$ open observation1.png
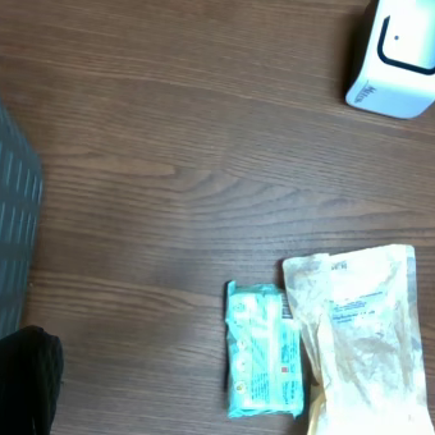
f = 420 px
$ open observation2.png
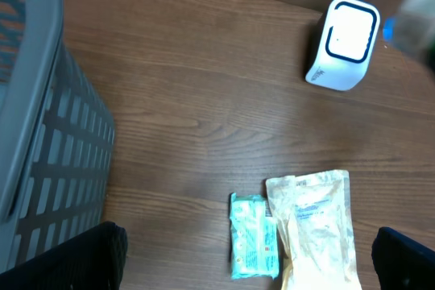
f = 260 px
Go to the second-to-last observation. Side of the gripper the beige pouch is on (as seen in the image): right
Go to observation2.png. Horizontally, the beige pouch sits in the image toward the right.
